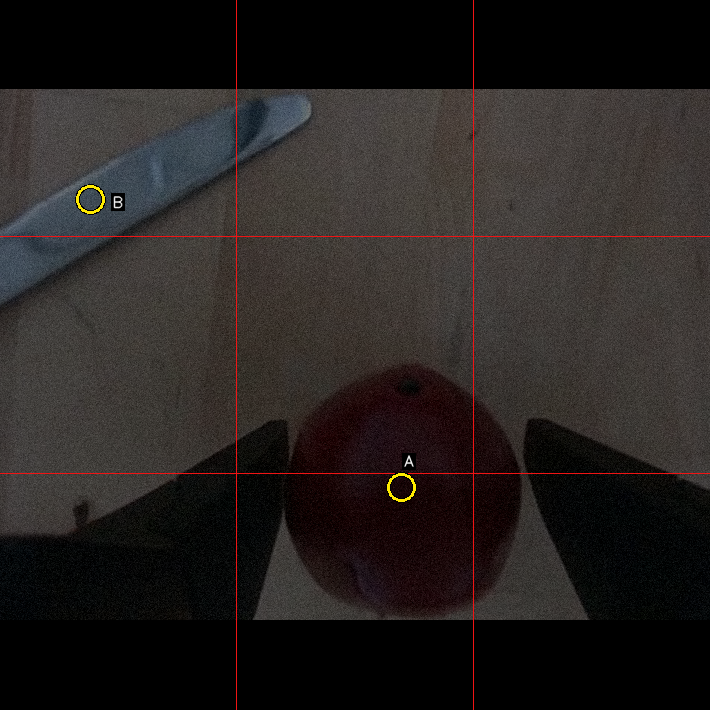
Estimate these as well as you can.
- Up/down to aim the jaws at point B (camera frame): Up.
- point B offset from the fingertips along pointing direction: 2 cm.
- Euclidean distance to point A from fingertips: 3 cm.
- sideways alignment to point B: Left 7 cm.
